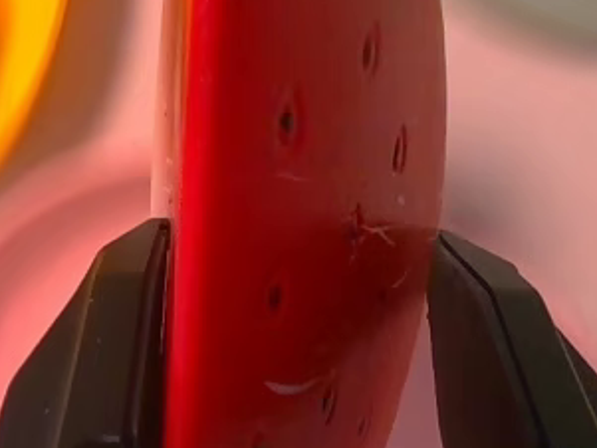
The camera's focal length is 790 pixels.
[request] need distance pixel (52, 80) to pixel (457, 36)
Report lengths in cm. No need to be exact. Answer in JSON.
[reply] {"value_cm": 11}
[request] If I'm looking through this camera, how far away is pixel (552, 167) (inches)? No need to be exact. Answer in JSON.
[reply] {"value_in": 7}
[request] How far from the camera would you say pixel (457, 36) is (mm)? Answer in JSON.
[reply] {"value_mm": 176}
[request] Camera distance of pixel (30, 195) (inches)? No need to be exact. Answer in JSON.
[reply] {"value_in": 8}
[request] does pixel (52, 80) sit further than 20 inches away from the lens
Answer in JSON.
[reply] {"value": false}
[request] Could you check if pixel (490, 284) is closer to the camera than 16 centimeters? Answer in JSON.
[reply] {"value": true}
